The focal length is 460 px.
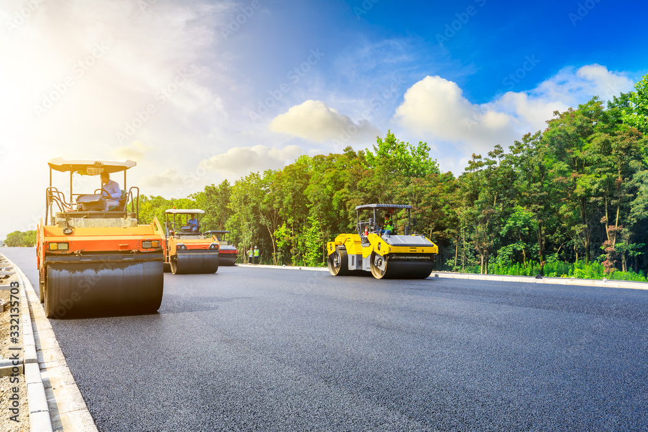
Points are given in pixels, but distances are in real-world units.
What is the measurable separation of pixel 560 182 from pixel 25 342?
2542 centimetres

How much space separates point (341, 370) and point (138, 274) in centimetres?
399

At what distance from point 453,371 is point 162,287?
15.4 feet

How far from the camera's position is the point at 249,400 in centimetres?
330

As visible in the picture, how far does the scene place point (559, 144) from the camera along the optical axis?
1017 inches

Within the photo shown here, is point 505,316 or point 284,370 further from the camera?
point 505,316

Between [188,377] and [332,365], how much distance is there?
4.15 ft

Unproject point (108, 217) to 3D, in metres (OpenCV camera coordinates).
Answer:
(-3.74, 0.02, 7.93)

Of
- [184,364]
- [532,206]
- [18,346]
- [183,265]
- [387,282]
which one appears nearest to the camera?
[184,364]

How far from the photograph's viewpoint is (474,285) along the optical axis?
40.0 ft

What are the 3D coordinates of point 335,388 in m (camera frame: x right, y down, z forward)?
(0.09, 1.34, 3.54)

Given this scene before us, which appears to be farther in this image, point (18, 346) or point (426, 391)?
point (18, 346)

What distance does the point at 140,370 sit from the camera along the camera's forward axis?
411cm

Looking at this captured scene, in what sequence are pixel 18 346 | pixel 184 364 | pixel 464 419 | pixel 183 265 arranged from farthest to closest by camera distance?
pixel 183 265 → pixel 18 346 → pixel 184 364 → pixel 464 419

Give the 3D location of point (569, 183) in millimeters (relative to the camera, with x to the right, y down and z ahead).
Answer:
(12866, -1700, 24000)

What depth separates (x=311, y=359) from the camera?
14.5 feet

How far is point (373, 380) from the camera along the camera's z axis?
12.3ft

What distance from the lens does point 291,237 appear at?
136ft

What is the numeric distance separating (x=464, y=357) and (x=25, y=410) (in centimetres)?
368

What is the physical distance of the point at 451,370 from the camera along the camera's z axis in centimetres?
404

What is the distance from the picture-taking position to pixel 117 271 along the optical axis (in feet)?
21.7

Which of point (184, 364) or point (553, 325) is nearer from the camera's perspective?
point (184, 364)

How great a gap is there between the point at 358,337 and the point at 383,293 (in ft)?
15.4
